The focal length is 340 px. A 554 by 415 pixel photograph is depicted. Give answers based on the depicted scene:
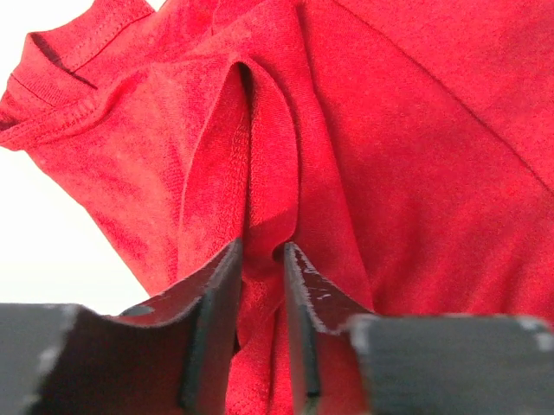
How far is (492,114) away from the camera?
0.137m

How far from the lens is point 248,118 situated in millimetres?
140

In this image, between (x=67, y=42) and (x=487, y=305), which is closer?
(x=487, y=305)

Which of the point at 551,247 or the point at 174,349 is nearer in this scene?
the point at 174,349

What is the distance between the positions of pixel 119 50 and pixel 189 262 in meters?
0.108

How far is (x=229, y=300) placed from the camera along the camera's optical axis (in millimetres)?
113

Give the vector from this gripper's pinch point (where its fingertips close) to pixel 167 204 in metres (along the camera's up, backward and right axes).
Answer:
(0.020, -0.020, -0.048)

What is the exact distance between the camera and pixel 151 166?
168mm

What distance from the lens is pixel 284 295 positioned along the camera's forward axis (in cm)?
14.8

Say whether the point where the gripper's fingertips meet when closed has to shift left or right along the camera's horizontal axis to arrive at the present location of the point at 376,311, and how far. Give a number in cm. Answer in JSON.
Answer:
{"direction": "right", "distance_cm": 5.2}

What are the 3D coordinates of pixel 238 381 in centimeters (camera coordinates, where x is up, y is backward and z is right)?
(-7.5, -14.7, -1.6)

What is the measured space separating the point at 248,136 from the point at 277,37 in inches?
1.61

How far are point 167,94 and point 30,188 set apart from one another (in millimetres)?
114

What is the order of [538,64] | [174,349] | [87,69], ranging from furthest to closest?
[87,69] > [538,64] > [174,349]

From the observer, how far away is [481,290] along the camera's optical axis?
0.146 meters

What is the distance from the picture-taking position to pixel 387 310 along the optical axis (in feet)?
0.509

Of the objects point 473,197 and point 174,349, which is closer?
point 174,349

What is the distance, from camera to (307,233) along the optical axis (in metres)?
0.147

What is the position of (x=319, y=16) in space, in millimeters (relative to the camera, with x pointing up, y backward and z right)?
(81, -141, 19)

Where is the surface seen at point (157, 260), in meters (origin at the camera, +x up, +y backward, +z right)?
(-0.026, -0.172, -0.060)

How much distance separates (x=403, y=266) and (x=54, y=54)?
20.1 cm

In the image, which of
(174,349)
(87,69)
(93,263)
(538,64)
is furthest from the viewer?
(93,263)

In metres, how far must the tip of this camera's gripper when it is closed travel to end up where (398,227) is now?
0.061

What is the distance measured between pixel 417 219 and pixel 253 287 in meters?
0.077

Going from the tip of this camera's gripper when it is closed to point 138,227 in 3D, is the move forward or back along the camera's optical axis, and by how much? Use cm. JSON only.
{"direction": "forward", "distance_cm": 2.5}

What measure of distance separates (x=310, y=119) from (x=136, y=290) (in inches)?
5.39

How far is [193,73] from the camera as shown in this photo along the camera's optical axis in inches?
5.62
